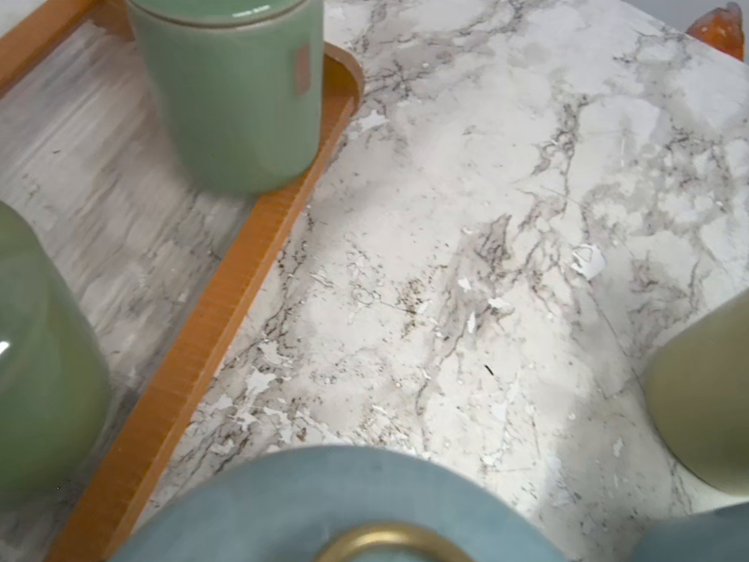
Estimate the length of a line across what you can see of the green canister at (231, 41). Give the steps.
Physical size ≈ 7.0 cm
Edges: (147, 69), (322, 13)
Size in pixels = √((322 - 147)² + (69 - 13)²) = 184 px
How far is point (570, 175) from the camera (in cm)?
31.0
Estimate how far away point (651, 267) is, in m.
0.284
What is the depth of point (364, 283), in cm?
24.8
